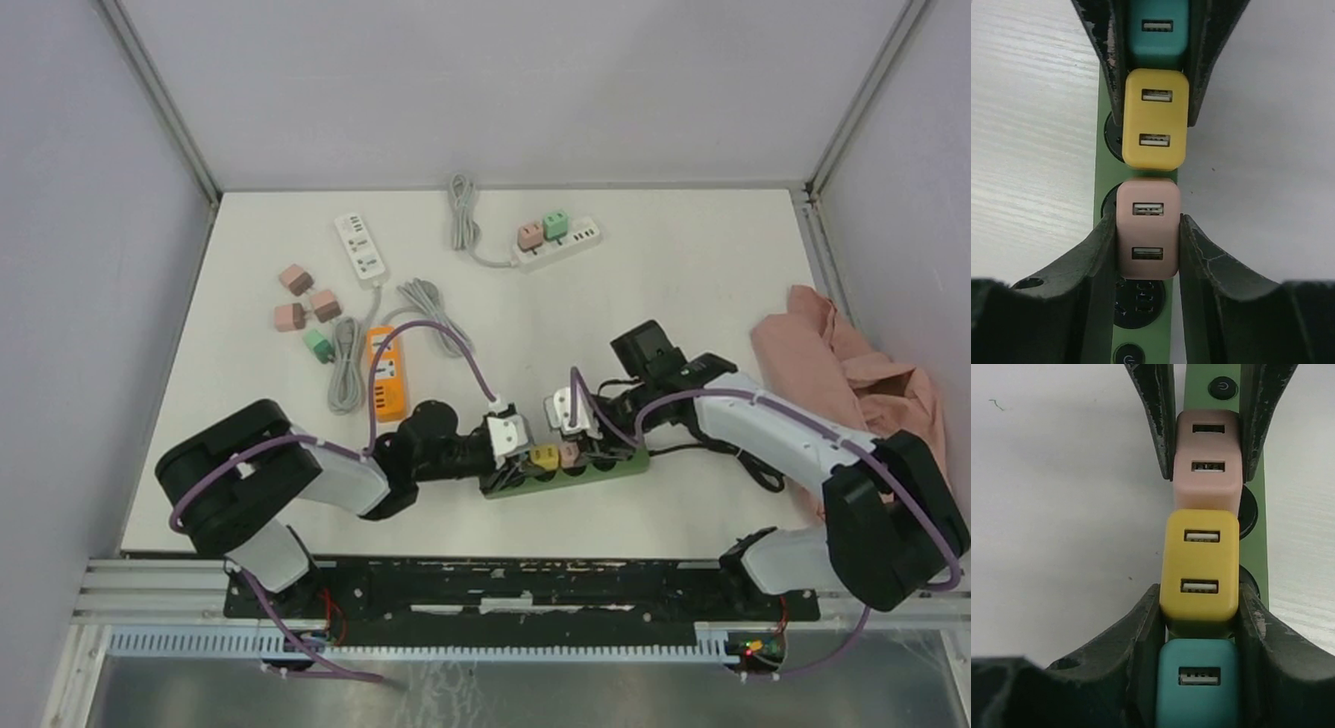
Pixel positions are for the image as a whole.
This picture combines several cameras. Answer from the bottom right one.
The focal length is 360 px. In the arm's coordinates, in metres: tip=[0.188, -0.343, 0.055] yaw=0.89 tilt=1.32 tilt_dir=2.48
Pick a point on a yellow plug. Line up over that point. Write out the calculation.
Yellow plug: at (1199, 563)
Spot straight below the gripper: (1201, 591)
Error right in the image ≈ 0.002 m
Error up in the image ≈ -0.001 m
Image right, in the arm's axes = (cos(yaw), sin(yaw)) = (cos(0.89), sin(0.89)) = (0.629, 0.777)
Image up, in the arm's axes = (-sin(yaw), cos(yaw)) = (-0.777, 0.629)
Move = error right · image right + error up · image up = 0.002 · (0.629, 0.777) + (-0.001) · (-0.777, 0.629) = (0.002, 0.001) m
Target = tip + move = (0.188, -0.343) + (0.002, 0.001) = (0.190, -0.342) m
Distance to move = √(0.002² + 0.001²) = 0.002 m
Already lined up (within 0.02 m)? 0.002 < 0.02, so yes
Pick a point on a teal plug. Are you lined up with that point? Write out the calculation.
Teal plug: at (1197, 687)
Spot straight below the gripper: (1201, 591)
Error right in the image ≈ 0.001 m
Error up in the image ≈ -0.039 m
Image right, in the arm's axes = (cos(yaw), sin(yaw)) = (cos(0.89), sin(0.89)) = (0.629, 0.777)
Image up, in the arm's axes = (-sin(yaw), cos(yaw)) = (-0.777, 0.629)
Move = error right · image right + error up · image up = 0.001 · (0.629, 0.777) + (-0.039) · (-0.777, 0.629) = (0.031, -0.024) m
Target = tip + move = (0.188, -0.343) + (0.031, -0.024) = (0.219, -0.367) m
Distance to move = √(0.031² + (-0.024)²) = 0.039 m
Lined up (within 0.02 m)? 0.039 ≥ 0.02, so no
